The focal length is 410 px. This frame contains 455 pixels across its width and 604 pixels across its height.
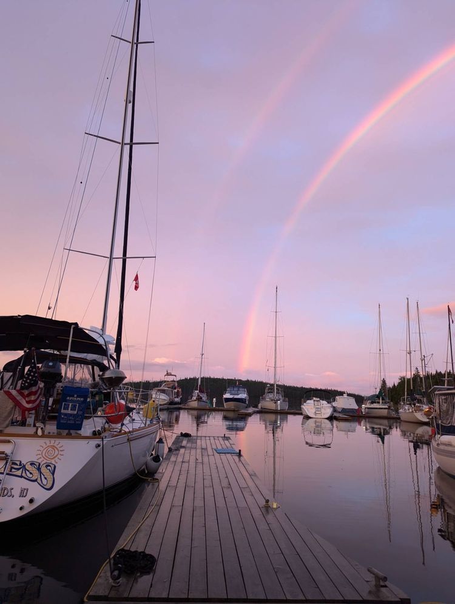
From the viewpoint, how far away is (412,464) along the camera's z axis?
16281mm

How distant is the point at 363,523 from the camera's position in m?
8.75

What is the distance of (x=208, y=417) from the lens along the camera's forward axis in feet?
137

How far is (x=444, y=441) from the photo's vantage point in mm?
14109

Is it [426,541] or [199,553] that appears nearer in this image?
[199,553]

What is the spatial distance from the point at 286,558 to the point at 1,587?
3.68 metres

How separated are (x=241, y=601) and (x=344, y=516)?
5755 millimetres

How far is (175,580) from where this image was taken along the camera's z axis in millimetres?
4645

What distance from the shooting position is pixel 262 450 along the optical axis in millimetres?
18875

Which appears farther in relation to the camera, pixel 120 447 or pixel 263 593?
pixel 120 447

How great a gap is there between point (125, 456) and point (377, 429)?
2871 cm

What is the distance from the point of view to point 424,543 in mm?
7727

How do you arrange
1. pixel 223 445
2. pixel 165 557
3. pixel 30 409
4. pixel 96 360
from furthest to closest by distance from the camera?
pixel 223 445, pixel 96 360, pixel 30 409, pixel 165 557

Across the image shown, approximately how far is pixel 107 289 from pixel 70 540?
838cm

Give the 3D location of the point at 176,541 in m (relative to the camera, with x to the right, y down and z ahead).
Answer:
(-0.72, 3.42, 5.85)

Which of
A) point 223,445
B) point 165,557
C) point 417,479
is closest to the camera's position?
point 165,557

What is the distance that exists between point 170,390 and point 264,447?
4124cm

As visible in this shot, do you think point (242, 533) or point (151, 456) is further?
point (151, 456)

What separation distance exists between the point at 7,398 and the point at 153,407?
5.96m

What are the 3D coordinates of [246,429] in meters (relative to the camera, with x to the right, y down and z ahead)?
(1.36, 9.33, 30.06)

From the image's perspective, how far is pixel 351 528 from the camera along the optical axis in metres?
8.34

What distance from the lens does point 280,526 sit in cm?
676

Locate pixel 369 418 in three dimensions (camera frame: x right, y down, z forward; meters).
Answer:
(17.58, 14.36, 50.59)
